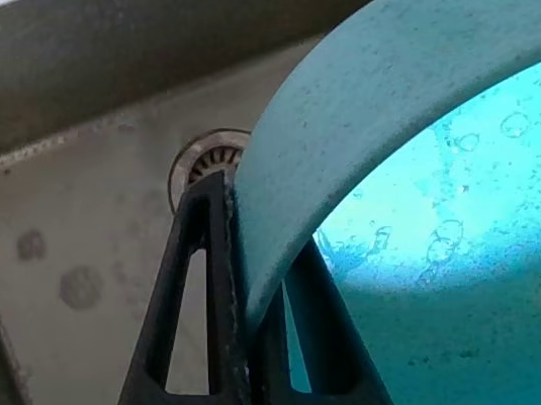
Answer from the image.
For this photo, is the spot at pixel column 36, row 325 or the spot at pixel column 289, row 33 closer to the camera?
spot at pixel column 36, row 325
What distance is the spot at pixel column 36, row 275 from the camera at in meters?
0.544
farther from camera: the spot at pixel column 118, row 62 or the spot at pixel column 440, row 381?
spot at pixel column 118, row 62
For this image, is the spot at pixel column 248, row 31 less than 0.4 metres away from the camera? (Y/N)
N
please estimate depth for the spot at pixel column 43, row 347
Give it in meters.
0.527
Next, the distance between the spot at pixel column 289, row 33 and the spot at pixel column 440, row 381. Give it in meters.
0.481
